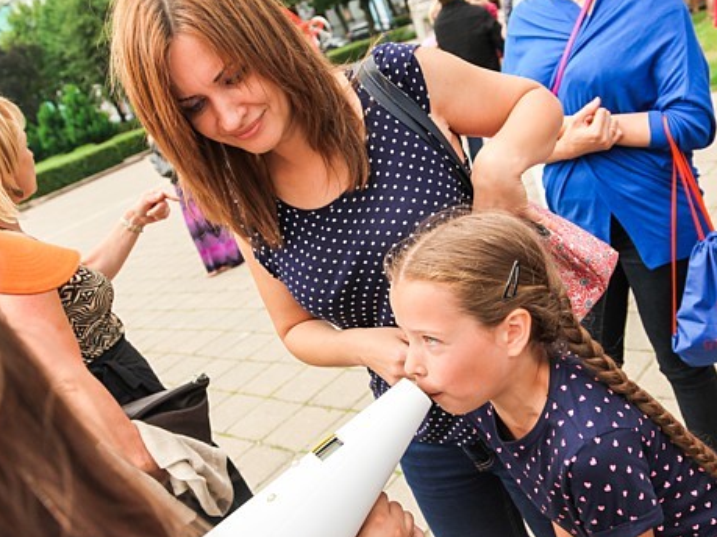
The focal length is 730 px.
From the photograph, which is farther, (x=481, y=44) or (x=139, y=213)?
(x=481, y=44)

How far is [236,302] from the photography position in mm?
7363

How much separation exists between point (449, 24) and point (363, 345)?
5829 millimetres

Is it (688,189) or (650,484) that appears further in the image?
(688,189)

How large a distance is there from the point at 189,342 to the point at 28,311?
16.9 feet

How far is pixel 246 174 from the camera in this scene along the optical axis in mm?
1754

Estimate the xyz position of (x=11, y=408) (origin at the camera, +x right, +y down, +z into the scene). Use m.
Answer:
(-0.33, 0.13, 0.73)

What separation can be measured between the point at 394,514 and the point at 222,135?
89 cm

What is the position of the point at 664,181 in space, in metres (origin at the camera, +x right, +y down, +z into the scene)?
(0.96, -0.27, 2.25)

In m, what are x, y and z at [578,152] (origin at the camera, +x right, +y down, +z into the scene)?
(0.67, -0.35, 2.19)

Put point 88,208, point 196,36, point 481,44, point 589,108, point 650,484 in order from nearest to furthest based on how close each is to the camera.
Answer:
point 650,484, point 196,36, point 589,108, point 481,44, point 88,208

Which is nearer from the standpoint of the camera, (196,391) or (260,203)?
(260,203)

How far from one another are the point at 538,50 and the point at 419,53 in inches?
31.6

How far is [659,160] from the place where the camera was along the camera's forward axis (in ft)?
7.31

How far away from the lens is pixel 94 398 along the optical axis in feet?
5.82

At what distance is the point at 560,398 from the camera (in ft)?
4.52

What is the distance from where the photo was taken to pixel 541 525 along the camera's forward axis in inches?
69.5

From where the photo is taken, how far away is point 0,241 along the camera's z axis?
1275 millimetres

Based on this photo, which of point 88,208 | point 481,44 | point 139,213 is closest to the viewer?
point 139,213

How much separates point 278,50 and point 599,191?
117 cm

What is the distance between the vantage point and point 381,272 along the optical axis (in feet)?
5.54

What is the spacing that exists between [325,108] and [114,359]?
1.24 metres

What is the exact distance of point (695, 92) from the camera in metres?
2.17
